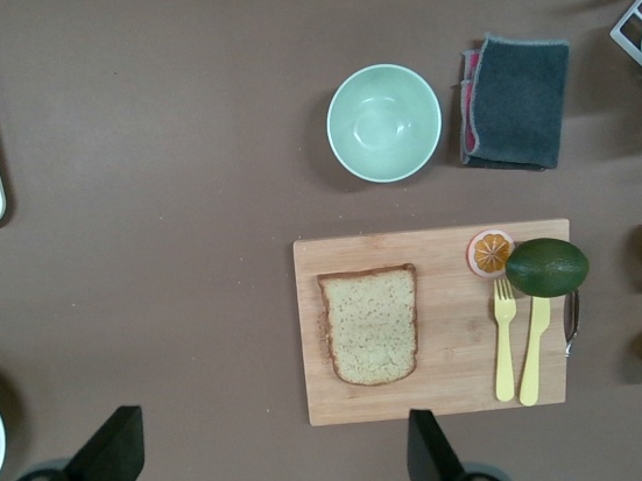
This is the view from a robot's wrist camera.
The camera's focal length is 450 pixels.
what in-plane offset gets the end effector aligned with the dried orange slice in the wrist cam view
(A) 22.7 cm right and 2.7 cm up
(B) 22.7 cm left and 2.7 cm up
(C) 22.7 cm right and 2.7 cm down
(D) 22.7 cm left and 2.7 cm down
Answer: A
What is the distance between the camera and the dried orange slice?
(A) 52.8 cm
(B) 263.4 cm
(C) 154.1 cm
(D) 90.2 cm
Answer: A
